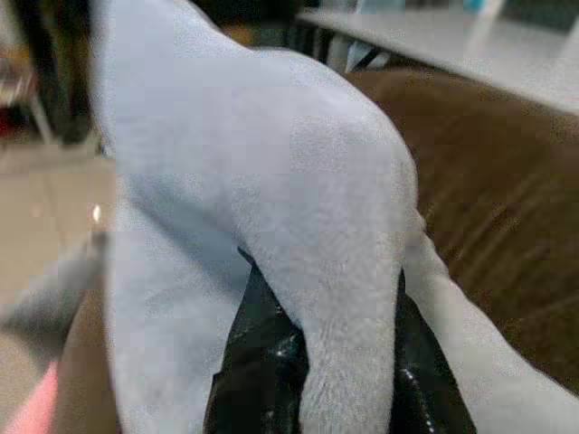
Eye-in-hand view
Q1. Depth of the point at (x=571, y=192) from the viewer (mm)? Return JSON.
A1. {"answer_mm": 398}

Q2. If I'm looking through this camera, how far away is the fabric @ (x=298, y=198) (mm)? Return JSON.
A2. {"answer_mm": 63}

Q3. Estimate the camera's range to the point at (x=570, y=238). Answer in mm. Return JSON.
A3. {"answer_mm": 377}

